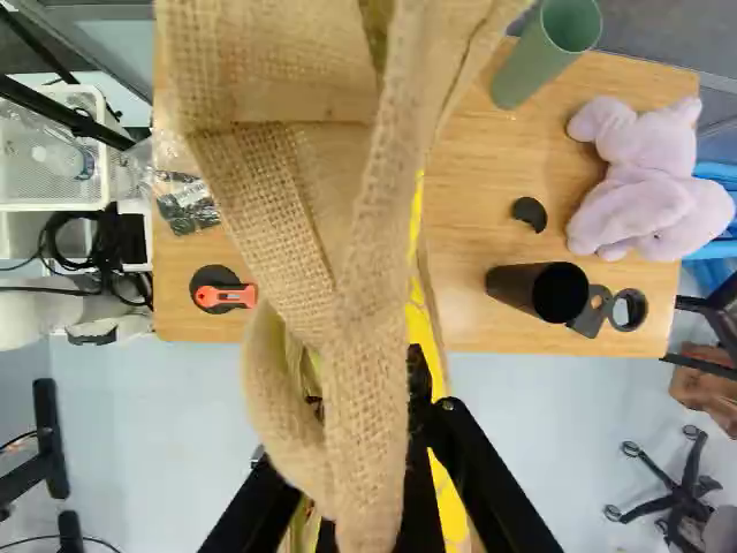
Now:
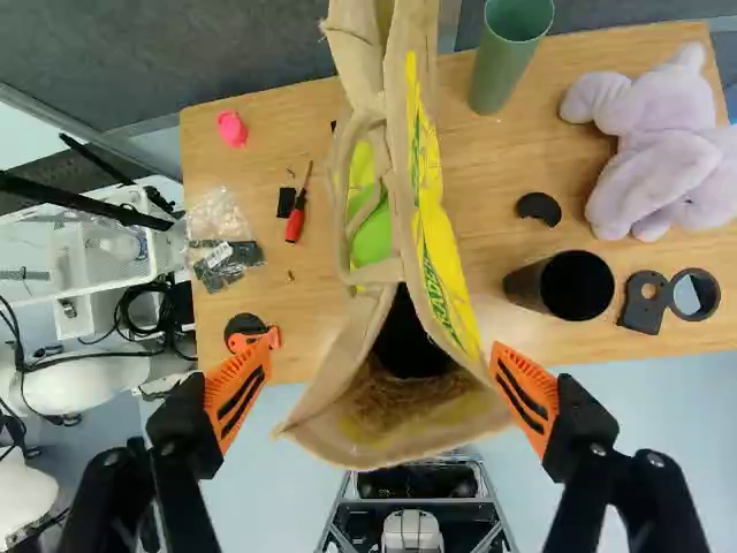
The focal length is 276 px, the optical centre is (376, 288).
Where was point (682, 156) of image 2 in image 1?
[663, 197]
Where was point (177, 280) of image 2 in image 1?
[122, 211]
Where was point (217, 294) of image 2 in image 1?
[185, 238]
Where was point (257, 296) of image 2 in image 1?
[234, 248]
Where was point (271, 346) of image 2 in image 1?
[246, 305]
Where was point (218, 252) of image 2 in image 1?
[191, 191]
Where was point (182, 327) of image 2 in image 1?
[123, 266]
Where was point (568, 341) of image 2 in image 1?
[525, 335]
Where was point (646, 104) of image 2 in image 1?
[644, 141]
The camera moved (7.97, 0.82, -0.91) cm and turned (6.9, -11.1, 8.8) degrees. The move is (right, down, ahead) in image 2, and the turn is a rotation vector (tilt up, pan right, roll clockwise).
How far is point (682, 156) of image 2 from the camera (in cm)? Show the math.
Same point in image 1: (663, 197)
Lens distortion: too large to triangulate
Estimated depth ≈ 32.0 cm
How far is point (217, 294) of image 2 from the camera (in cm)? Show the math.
Same point in image 1: (185, 238)
Lens distortion: small
With the camera's turn undone = (185, 238) rotated by (-6.9, 11.1, -8.8) degrees = (254, 298)
Parallax in x = 254 - 217 = 37 px
Pixels from centre = 254 - 376 = -122 px
Depth = (focal length × move right - pixels from centre × move ahead) / parallax = (276 × 7.97 - (-122) × (-0.91)) / 37 = (2199.72 - 111.02) / 37 = 2088.7 / 37 = 56.5 cm
